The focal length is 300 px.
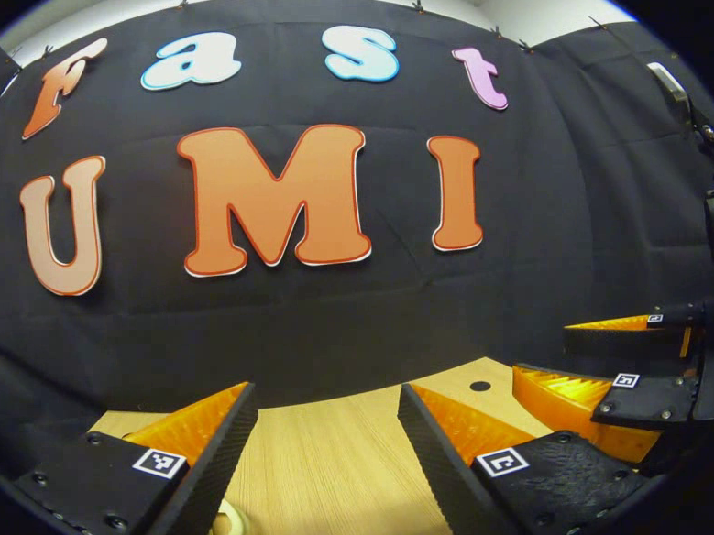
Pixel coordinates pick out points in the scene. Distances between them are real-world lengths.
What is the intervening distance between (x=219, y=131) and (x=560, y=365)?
3.554ft

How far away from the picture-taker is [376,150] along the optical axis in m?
0.596

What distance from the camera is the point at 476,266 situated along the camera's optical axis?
0.708 meters

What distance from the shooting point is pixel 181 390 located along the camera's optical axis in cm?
53.9

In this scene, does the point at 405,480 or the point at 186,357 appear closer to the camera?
the point at 405,480

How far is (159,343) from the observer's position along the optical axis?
0.508 m

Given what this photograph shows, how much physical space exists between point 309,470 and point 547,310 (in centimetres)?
73.1

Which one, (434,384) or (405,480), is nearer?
(405,480)

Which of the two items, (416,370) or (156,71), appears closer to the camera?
(156,71)

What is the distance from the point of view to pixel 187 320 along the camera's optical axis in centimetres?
52.4

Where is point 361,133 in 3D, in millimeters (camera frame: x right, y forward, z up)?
(16, 577, 330)

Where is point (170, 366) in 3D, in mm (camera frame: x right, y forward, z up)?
(-409, 524, -256)

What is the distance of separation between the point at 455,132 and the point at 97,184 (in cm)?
84.9

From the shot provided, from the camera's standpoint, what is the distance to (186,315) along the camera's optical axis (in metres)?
0.521

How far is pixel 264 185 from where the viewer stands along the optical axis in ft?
1.719

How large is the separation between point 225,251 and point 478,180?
2.015 feet

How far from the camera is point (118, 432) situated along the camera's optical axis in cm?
42.9
